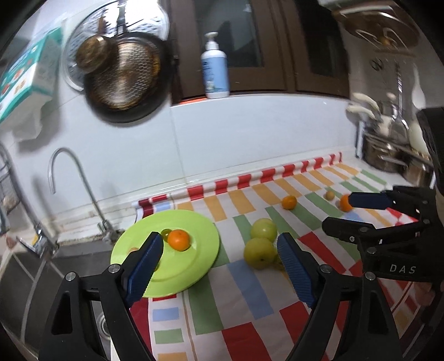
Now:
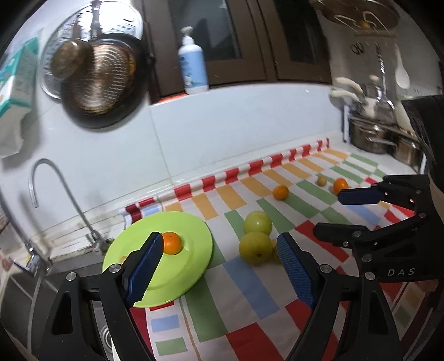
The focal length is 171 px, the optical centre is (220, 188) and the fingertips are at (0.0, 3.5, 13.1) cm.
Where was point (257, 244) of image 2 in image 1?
[261, 249]
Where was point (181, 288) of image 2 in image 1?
[184, 283]
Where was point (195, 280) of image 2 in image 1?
[198, 277]
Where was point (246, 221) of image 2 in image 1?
[253, 226]
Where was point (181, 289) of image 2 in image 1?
[184, 284]
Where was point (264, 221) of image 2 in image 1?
[270, 229]
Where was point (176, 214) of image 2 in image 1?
[186, 213]
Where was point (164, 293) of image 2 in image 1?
[168, 287]
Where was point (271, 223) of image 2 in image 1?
[276, 232]
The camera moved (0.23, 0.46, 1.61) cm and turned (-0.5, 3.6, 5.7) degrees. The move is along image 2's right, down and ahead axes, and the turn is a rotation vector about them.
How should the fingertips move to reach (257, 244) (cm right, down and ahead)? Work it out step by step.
Same point in image 1: (261, 249)
Lens distortion: small
Corrected for the turn = (261, 249) rotated by (0.5, -3.6, -5.7) degrees = (255, 243)
Shift in x = 255 − 257 = -2 px, too small to triangulate
Depth by eye ≈ 21.9 cm
Right of the camera ≈ 5.1 cm
Down from the camera ≈ 7.5 cm
From the fingertips = (right, down, depth) − fingertips = (5.1, 7.5, 21.9) − (0.0, 3.5, 13.1) = (5.1, 4.0, 8.8) cm
Is that point where the fingertips would close? no
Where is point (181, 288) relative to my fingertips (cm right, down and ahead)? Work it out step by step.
Same point in image 1: (184, 283)
Lens distortion: too large to triangulate
Depth by eye ≈ 20.2 cm
Right of the camera ≈ -5.3 cm
Down from the camera ≈ 13.7 cm
From the fingertips = (right, down, depth) − fingertips = (-5.3, 13.7, 20.2) − (0.0, 3.5, 13.1) = (-5.3, 10.2, 7.1) cm
Is that point where the fingertips would close? no
